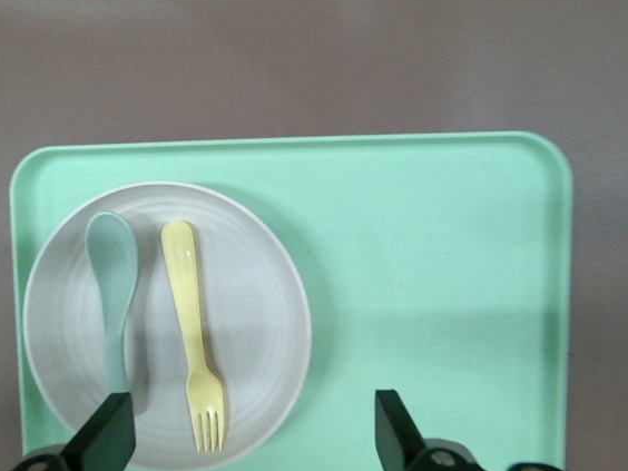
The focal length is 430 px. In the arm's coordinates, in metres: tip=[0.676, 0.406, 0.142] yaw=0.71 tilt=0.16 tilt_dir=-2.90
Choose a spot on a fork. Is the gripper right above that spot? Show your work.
Fork: pixel (205, 391)
Going straight down, the gripper lands at: (292, 323)
Error right in the image ≈ -0.061 m
Error up in the image ≈ -0.048 m
Image right, in the arm's axes = (cos(yaw), sin(yaw)) = (cos(0.71), sin(0.71)) = (0.758, 0.652)
Image up, in the arm's axes = (-sin(yaw), cos(yaw)) = (-0.652, 0.758)
Move = error right * image right + error up * image up = -0.061 * (0.758, 0.652) + (-0.048) * (-0.652, 0.758) = (-0.015, -0.076) m
Target = tip + move = (0.676, 0.406) + (-0.015, -0.076) = (0.661, 0.330) m
Distance to move = sqrt((-0.015)^2 + (-0.076)^2) = 0.077 m
Lined up (within 0.02 m)? 0.077 >= 0.02, so no
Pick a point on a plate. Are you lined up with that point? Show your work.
Plate: pixel (254, 303)
Going straight down, the gripper lands at: (292, 323)
Error right in the image ≈ -0.026 m
Error up in the image ≈ 0.012 m
Image right, in the arm's axes = (cos(yaw), sin(yaw)) = (cos(0.71), sin(0.71)) = (0.758, 0.652)
Image up, in the arm's axes = (-sin(yaw), cos(yaw)) = (-0.652, 0.758)
Move = error right * image right + error up * image up = -0.026 * (0.758, 0.652) + 0.012 * (-0.652, 0.758) = (-0.028, -0.008) m
Target = tip + move = (0.676, 0.406) + (-0.028, -0.008) = (0.648, 0.398) m
Distance to move = sqrt((-0.028)^2 + (-0.008)^2) = 0.029 m
Lined up (within 0.02 m)? 0.029 >= 0.02, so no
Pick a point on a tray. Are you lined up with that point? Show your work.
Tray: pixel (428, 242)
Going straight down, the gripper lands at: (292, 323)
Error right in the image ≈ 0.090 m
Error up in the image ≈ 0.054 m
Image right, in the arm's axes = (cos(yaw), sin(yaw)) = (cos(0.71), sin(0.71)) = (0.758, 0.652)
Image up, in the arm's axes = (-sin(yaw), cos(yaw)) = (-0.652, 0.758)
Move = error right * image right + error up * image up = 0.090 * (0.758, 0.652) + 0.054 * (-0.652, 0.758) = (0.033, 0.100) m
Target = tip + move = (0.676, 0.406) + (0.033, 0.100) = (0.709, 0.506) m
Distance to move = sqrt(0.033^2 + 0.100^2) = 0.105 m
Lined up (within 0.02 m)? 0.105 >= 0.02, so no
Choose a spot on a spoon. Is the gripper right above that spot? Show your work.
Spoon: pixel (110, 244)
Going straight down, the gripper lands at: (292, 323)
Error right in the image ≈ -0.121 m
Error up in the image ≈ 0.054 m
Image right, in the arm's axes = (cos(yaw), sin(yaw)) = (cos(0.71), sin(0.71)) = (0.758, 0.652)
Image up, in the arm's axes = (-sin(yaw), cos(yaw)) = (-0.652, 0.758)
Move = error right * image right + error up * image up = -0.121 * (0.758, 0.652) + 0.054 * (-0.652, 0.758) = (-0.127, -0.038) m
Target = tip + move = (0.676, 0.406) + (-0.127, -0.038) = (0.549, 0.368) m
Distance to move = sqrt((-0.127)^2 + (-0.038)^2) = 0.133 m
Lined up (within 0.02 m)? 0.133 >= 0.02, so no
